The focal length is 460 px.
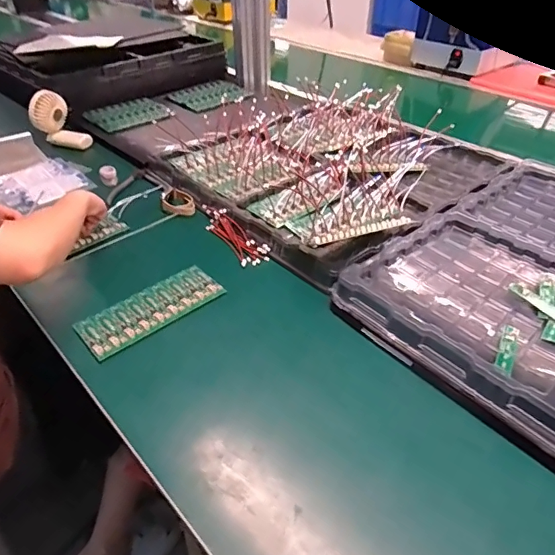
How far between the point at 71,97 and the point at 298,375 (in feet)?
3.286

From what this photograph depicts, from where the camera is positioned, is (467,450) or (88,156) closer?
(467,450)

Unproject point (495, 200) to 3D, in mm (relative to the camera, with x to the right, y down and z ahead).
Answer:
(384, -136, 802)

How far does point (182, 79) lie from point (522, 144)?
1161 mm

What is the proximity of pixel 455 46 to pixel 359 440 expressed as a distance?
135.9 centimetres

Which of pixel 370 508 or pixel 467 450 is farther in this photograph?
pixel 467 450

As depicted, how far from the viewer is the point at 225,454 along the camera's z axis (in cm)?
47.2

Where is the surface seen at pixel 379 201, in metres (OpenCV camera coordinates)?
(0.163, -0.122, 0.726)

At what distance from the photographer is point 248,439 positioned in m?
0.491

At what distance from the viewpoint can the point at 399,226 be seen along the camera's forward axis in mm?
725

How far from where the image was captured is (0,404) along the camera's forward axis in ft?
2.241

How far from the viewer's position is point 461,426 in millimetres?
493

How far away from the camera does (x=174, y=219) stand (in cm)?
80.9

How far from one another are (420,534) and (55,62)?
4.348ft

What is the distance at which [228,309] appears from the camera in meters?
0.634

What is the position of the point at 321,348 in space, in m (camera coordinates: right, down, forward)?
(0.056, 0.091, 0.582)

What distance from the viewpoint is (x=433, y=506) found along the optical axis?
431mm

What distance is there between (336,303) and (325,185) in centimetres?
28.9

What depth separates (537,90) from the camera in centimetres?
139.1

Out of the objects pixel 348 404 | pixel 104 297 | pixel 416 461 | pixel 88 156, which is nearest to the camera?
pixel 416 461

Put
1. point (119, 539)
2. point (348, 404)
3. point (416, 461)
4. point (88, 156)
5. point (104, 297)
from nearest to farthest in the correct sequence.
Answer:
point (416, 461)
point (348, 404)
point (104, 297)
point (119, 539)
point (88, 156)

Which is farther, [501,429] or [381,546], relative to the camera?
[501,429]

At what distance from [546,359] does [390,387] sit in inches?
7.21
